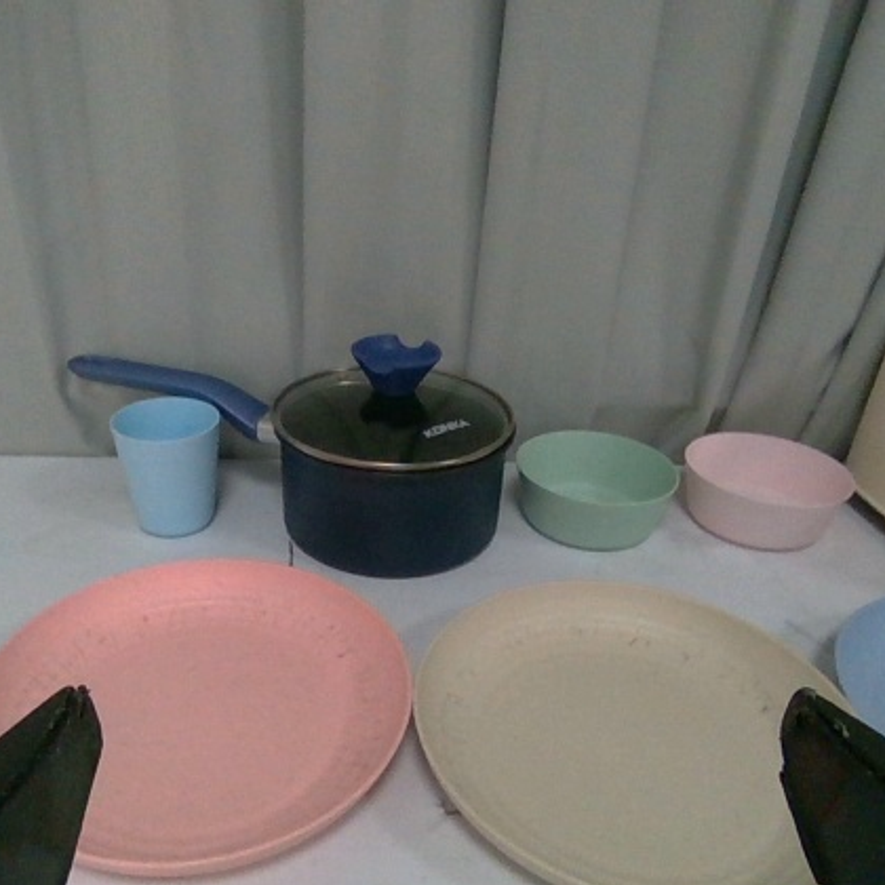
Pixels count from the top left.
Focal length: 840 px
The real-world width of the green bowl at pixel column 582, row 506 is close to 0.112 m.
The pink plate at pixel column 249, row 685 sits 0.485 m from the camera.
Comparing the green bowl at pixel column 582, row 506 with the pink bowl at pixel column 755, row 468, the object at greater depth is the pink bowl.
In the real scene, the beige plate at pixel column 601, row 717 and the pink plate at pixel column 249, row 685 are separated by 0.197 m, point to point.
